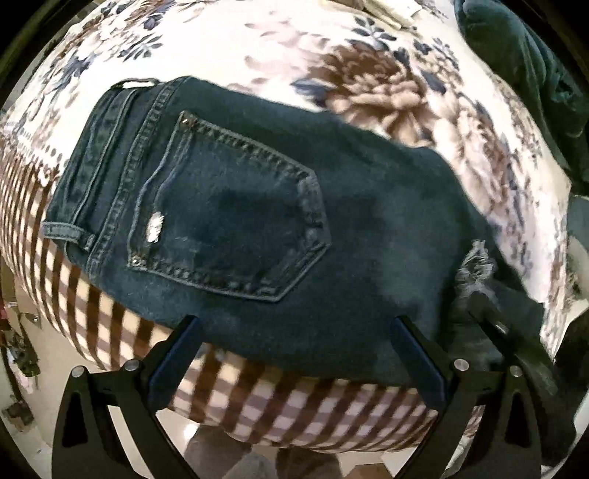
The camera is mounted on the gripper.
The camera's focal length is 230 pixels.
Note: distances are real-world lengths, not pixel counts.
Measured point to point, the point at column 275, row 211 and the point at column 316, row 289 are 5.5 cm apart.
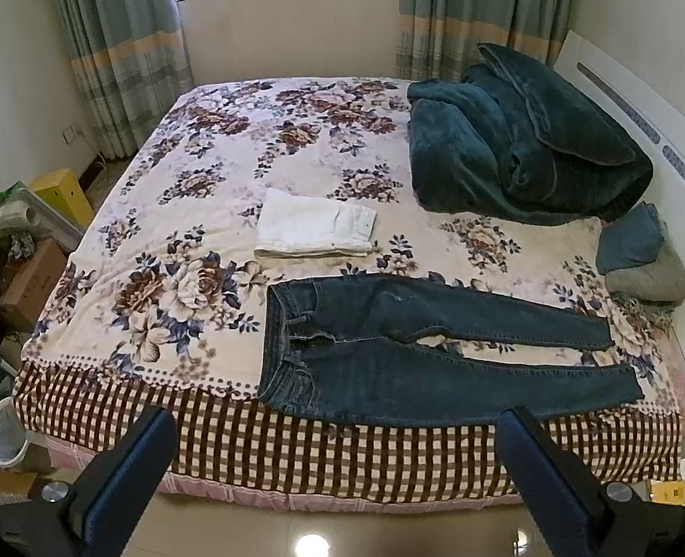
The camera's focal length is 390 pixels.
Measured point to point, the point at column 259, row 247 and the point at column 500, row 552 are 112.8 cm apart.
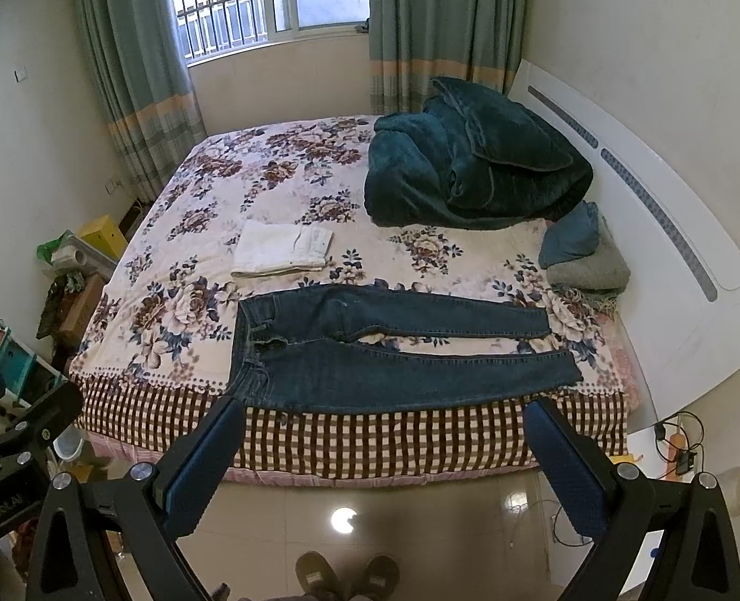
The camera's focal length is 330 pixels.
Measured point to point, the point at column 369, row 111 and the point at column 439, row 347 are 169.8 cm apart.
